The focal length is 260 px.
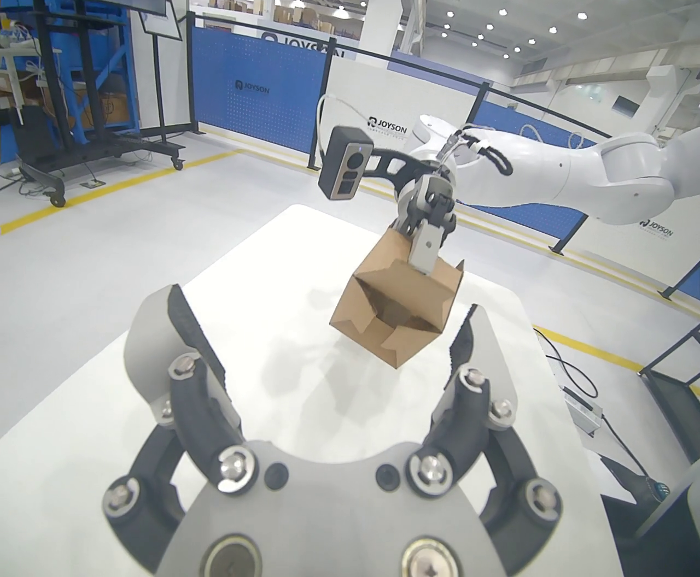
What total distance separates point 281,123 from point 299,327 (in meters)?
3.154

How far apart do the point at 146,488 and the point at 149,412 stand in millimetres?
221

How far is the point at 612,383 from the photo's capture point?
4.536 ft

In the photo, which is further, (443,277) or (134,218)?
(134,218)

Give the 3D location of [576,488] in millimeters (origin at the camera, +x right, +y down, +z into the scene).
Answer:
(290, 234, 284)

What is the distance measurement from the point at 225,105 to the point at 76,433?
362.3 cm

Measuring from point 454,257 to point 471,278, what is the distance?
168.7 cm

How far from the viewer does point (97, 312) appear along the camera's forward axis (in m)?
0.972

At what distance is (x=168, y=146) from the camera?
83.53 inches

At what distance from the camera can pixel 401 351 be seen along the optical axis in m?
0.230

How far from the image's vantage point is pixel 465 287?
1.896ft

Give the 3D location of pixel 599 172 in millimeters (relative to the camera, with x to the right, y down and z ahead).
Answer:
(359, -164, 327)

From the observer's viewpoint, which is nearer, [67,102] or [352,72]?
[67,102]

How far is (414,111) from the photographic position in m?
2.383

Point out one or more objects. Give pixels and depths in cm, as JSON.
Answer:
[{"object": "carton", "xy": [396, 311], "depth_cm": 22.1}]

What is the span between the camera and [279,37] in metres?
2.590

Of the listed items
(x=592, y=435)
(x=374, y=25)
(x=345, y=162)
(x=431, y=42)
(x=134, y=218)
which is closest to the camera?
(x=345, y=162)

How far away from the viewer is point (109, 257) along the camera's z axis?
3.978ft
